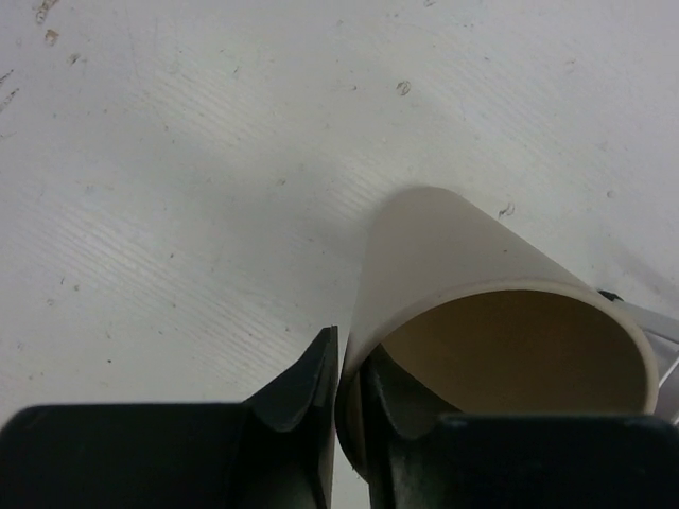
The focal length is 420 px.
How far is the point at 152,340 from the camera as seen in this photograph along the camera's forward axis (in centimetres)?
23.4

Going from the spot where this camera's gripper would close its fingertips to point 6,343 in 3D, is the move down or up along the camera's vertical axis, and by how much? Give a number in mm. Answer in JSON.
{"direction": "down", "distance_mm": 27}

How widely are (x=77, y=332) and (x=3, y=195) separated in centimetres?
8.0

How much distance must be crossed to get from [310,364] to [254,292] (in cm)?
13.8

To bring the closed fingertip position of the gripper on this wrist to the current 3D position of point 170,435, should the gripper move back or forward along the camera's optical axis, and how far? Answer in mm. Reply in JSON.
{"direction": "back", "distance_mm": 111}

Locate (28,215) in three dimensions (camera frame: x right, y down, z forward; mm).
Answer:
(-167, -24, 215)

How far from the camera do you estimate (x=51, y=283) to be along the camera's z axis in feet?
0.731

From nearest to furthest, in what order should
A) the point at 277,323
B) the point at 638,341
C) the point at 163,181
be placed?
1. the point at 638,341
2. the point at 163,181
3. the point at 277,323

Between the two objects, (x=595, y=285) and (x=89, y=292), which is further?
(x=595, y=285)

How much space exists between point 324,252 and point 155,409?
0.646ft

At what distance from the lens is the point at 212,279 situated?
0.230m

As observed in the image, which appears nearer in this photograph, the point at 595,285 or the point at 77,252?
the point at 77,252

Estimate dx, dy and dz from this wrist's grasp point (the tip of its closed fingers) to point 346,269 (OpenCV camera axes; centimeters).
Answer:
(0.0, -1.3, 8.6)

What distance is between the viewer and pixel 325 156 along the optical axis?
0.223 meters

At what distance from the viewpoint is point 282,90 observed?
214mm

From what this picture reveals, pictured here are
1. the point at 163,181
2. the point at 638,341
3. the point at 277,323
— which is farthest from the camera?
the point at 277,323

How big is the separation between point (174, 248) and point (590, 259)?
0.787ft

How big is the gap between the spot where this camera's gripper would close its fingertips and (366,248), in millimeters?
70

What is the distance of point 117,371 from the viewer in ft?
0.772

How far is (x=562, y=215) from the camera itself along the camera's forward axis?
24.1 cm

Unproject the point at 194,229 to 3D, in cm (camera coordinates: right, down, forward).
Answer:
(-8.2, -1.7, 22.4)

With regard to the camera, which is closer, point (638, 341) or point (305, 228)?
point (638, 341)

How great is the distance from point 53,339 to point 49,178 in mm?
88

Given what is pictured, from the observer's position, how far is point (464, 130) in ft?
0.743

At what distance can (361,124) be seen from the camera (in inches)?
8.70

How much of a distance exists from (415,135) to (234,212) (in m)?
0.106

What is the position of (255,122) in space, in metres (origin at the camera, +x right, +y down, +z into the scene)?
(-0.048, -0.072, 0.216)
